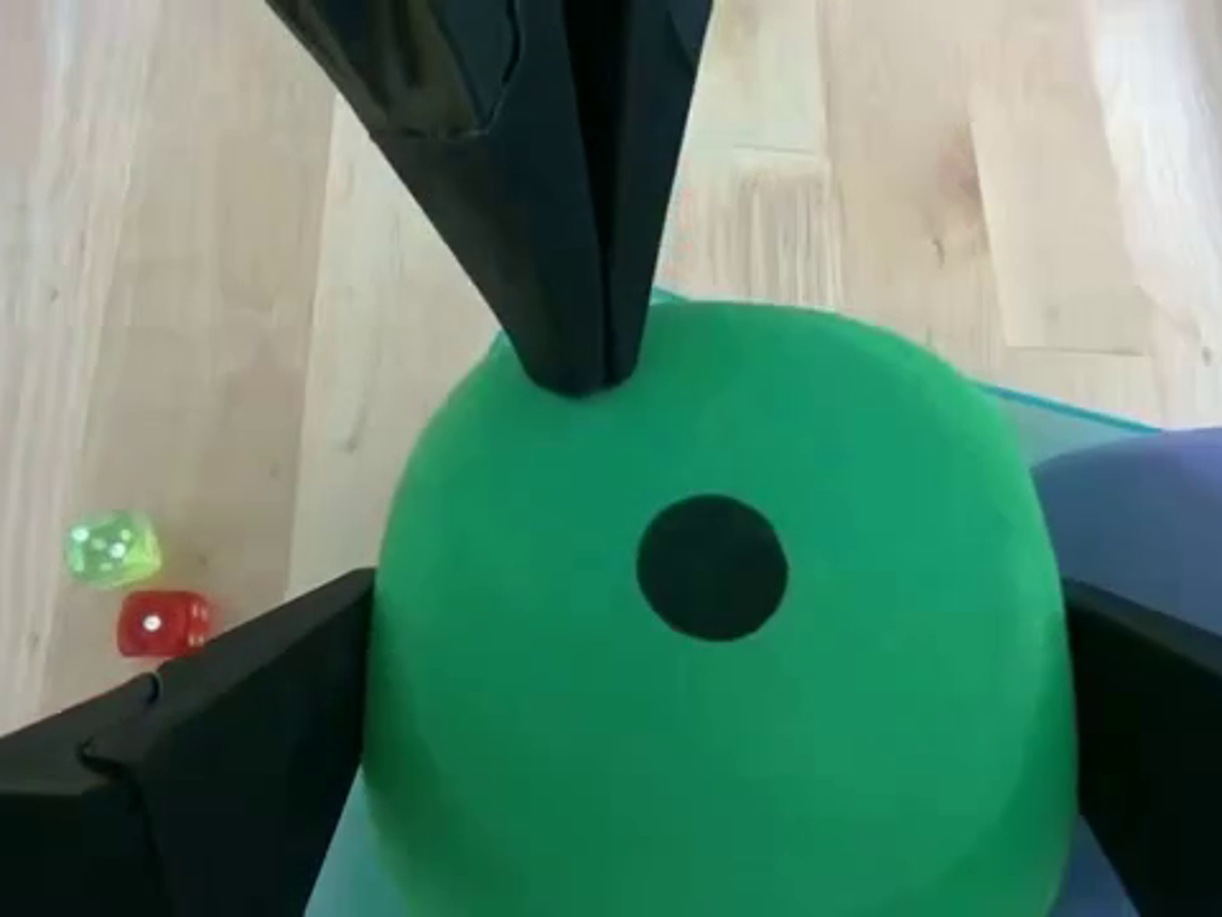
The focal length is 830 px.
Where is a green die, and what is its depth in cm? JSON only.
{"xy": [716, 612], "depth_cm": 8.0}
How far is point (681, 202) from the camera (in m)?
0.24
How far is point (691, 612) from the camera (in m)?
0.08
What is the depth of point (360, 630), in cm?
9.5
